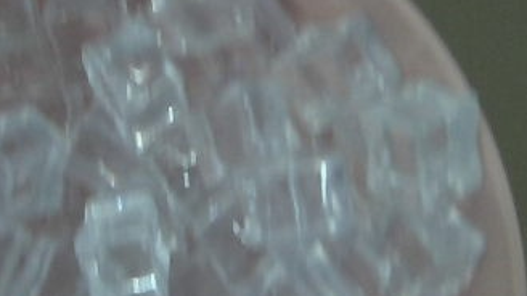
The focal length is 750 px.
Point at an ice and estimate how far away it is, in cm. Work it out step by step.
Position in the image: (16, 168)
Endpoints: (9, 222), (23, 107)
Span in the image = √((23 - 9)² + (222 - 107)²) = 116 px
Physical span ≈ 3.2 cm
Distance from the camera = focal length · physical span / span in the image = 750 · 3.2 / 116 = 20.7 cm
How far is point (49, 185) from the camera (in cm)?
21.3
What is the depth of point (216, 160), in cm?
20.7
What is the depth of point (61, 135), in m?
0.214
